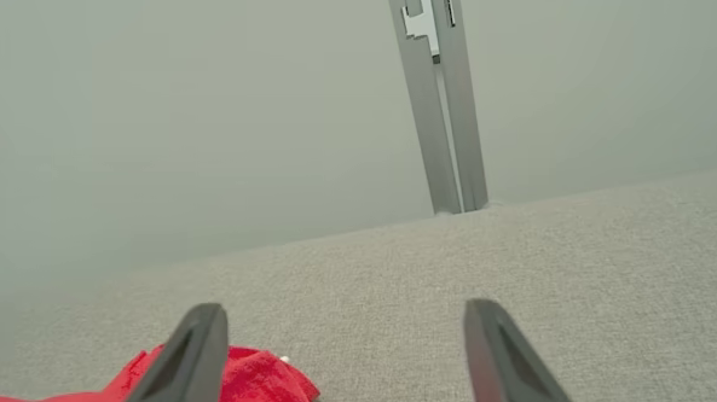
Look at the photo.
Input: Depth to the surface at (613, 156), please. Report lengths in cm. Return JSON.
Output: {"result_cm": 77.0}
Input: Camera distance of the surface at (81, 240)? Report lengths in cm. Return JSON.
Output: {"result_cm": 91.9}
Input: How far would I have to move to get from the surface at (105, 356) to the surface at (381, 151) in a straight line? Report lengths in cm. Return JSON.
Output: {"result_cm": 48.0}
Input: How far off is the surface at (693, 85) from whoever took this picture? Report lengths in cm. Return JSON.
Output: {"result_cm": 72.5}
Input: Camera distance of the surface at (381, 151)? Report lengths in cm. Return JSON.
Output: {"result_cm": 80.3}
Input: Quick one: the surface at (456, 97) nearer the lens than the surface at (105, 356)? Return JSON.
Output: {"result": false}
Input: What's the camera's distance to the surface at (283, 228)? Report lengths in cm. Return JSON.
Output: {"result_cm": 86.5}
